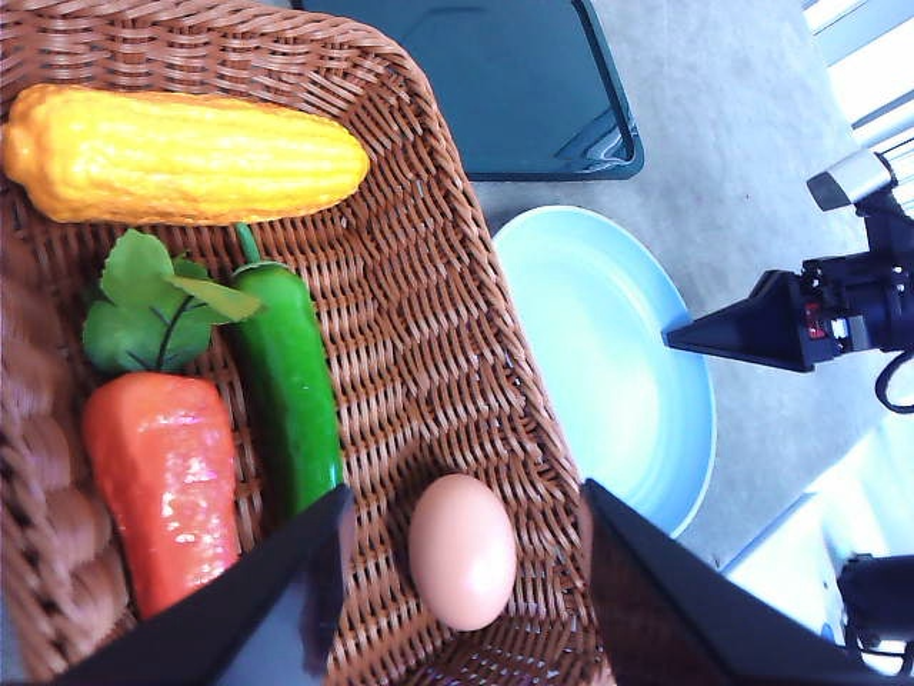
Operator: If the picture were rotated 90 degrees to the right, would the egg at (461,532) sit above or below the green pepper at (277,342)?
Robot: below
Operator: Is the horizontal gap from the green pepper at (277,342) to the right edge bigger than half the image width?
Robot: yes
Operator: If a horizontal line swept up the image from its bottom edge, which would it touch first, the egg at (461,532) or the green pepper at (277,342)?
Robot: the egg
